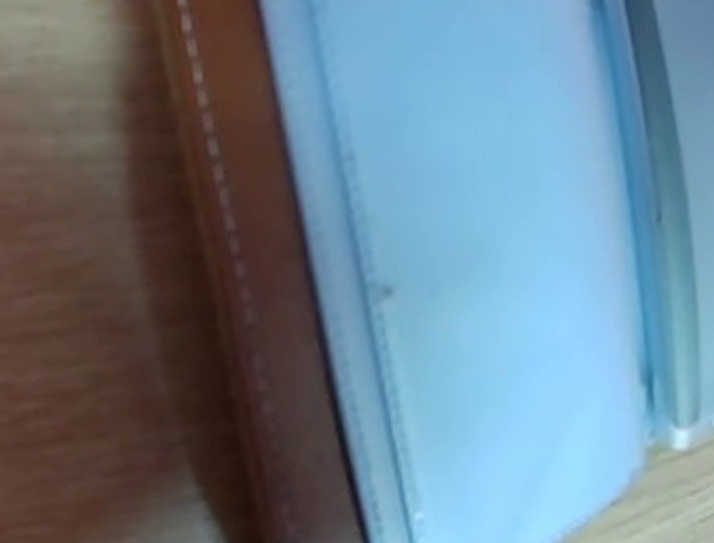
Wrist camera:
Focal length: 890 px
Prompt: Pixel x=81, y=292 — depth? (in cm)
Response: 11

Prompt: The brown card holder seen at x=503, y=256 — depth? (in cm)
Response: 13

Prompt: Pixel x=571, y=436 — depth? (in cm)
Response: 14

